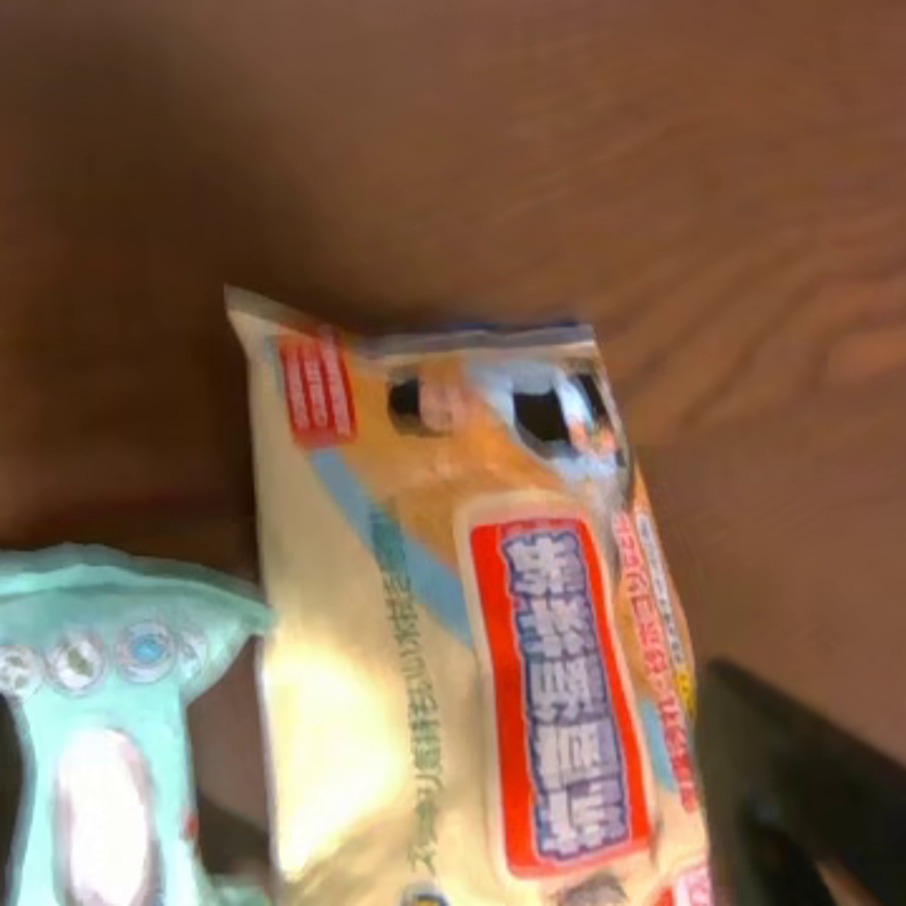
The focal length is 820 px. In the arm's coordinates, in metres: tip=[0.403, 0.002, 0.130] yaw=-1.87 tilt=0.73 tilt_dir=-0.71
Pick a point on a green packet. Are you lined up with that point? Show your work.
Green packet: pixel (101, 632)
Where the gripper would land, going straight down: (190, 696)
Error right in the picture ≈ -0.021 m
Error up in the picture ≈ 0.014 m
Picture right, in the arm's axes = (cos(yaw), sin(yaw)) = (cos(-1.87), sin(-1.87)) = (-0.295, -0.956)
Picture up, in the arm's axes = (-sin(yaw), cos(yaw)) = (0.956, -0.295)
Move = error right × picture right + error up × picture up = -0.021 × (-0.295, -0.956) + 0.014 × (0.956, -0.295) = (0.020, 0.016) m
Target = tip + move = (0.403, 0.002) + (0.020, 0.016) = (0.423, 0.018) m
Distance to move = √(0.020² + 0.016²) = 0.026 m
Lined up (within 0.02 m)? 0.026 ≥ 0.02, so no
